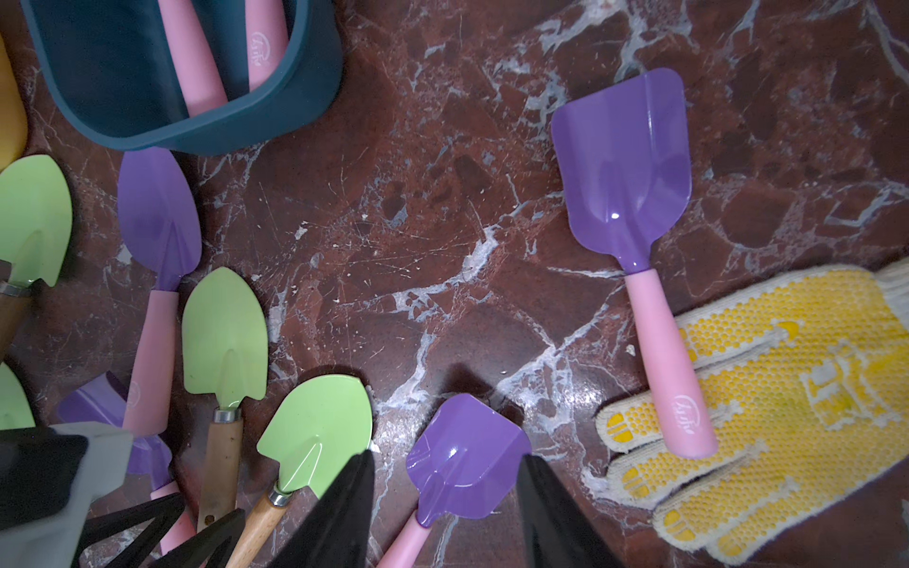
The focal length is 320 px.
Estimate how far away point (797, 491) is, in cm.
19.7
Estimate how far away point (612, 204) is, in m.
0.192
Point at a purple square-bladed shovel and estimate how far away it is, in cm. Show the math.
Pixel: (467, 457)
Edges: (408, 470), (478, 518)
Size in the image = sqrt((478 - 408)^2 + (518 - 470)^2) = 85 px
True size: about 6.0 cm
Depth = focal length * true size / size in the image = 320 * 6.0 / 85 = 22.6 cm
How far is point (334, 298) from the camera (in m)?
0.239
